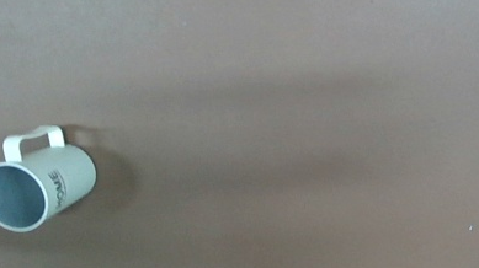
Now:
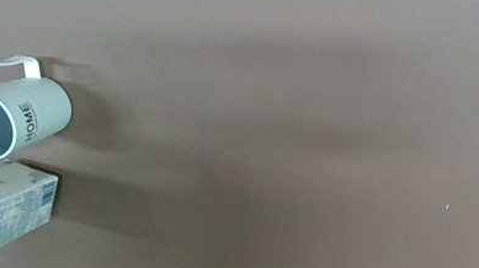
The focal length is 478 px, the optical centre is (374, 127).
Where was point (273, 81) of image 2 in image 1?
[290, 124]
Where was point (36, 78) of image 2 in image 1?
[60, 146]
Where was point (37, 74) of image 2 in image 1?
[61, 142]
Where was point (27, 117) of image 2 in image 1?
[57, 184]
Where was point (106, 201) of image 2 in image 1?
[135, 258]
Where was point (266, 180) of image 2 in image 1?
[291, 221]
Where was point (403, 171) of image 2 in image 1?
[424, 198]
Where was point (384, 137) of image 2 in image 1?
[402, 166]
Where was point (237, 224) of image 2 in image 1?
out of view
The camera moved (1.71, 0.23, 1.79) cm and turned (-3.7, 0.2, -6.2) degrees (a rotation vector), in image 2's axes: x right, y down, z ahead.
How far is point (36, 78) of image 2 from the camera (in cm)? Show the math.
Same point in image 1: (60, 146)
Lens distortion: too large to triangulate
Depth ≈ 58.5 cm
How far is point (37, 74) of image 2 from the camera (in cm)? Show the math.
Same point in image 1: (61, 142)
Lens distortion: too large to triangulate
Depth ≈ 58.8 cm
